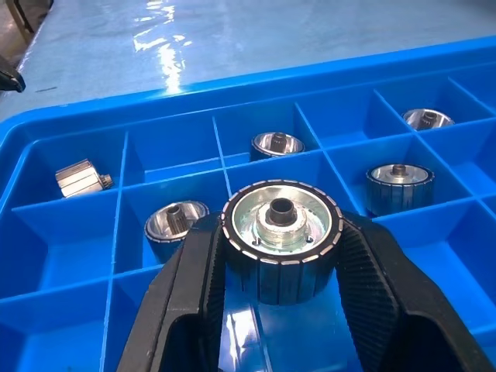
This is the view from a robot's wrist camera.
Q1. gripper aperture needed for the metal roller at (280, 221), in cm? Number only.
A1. 3.0

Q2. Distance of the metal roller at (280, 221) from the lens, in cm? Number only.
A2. 8.3

